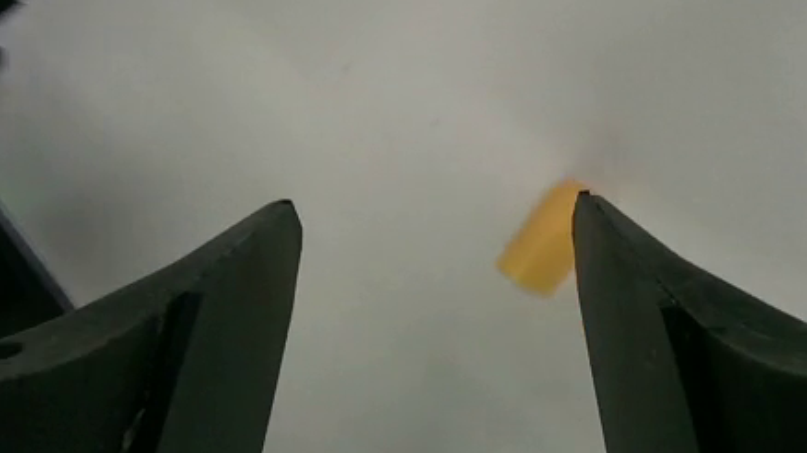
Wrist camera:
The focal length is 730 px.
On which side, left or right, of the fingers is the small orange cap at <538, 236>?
Right.
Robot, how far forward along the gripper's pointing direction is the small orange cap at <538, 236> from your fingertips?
Approx. 5.1 cm.
